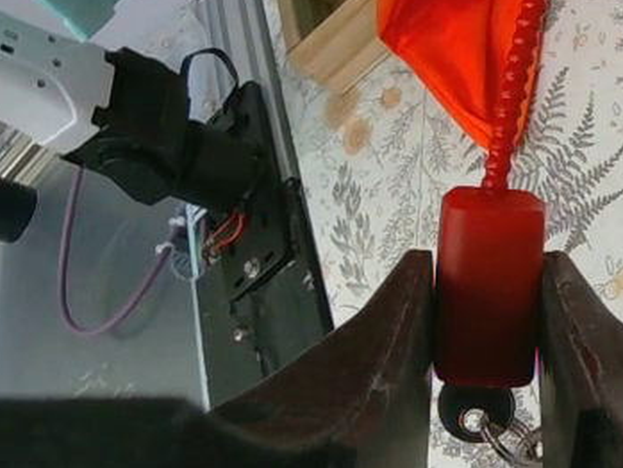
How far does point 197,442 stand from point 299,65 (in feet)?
1.84

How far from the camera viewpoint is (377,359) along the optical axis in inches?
3.61

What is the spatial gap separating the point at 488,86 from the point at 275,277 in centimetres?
21.9

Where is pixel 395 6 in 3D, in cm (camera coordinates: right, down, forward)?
(5.5, -15.1, 50.7)

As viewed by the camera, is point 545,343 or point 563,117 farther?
point 563,117

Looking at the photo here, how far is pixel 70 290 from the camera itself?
85.2cm

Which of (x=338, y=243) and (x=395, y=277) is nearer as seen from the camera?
(x=395, y=277)

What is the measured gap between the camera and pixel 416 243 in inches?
19.66

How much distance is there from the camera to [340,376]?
0.287 feet

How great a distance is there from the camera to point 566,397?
95 mm

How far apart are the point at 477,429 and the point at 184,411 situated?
4.05 inches

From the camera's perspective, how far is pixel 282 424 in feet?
0.23

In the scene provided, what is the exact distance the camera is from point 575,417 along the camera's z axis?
0.08m

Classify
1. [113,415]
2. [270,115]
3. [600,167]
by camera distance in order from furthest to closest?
1. [270,115]
2. [600,167]
3. [113,415]

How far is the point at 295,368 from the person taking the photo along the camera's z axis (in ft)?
0.30

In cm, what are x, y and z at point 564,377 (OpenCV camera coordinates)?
(3.2, 1.8, 9.5)

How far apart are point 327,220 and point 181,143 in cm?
12.1

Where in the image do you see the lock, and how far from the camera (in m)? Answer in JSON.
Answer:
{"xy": [491, 242], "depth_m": 0.126}
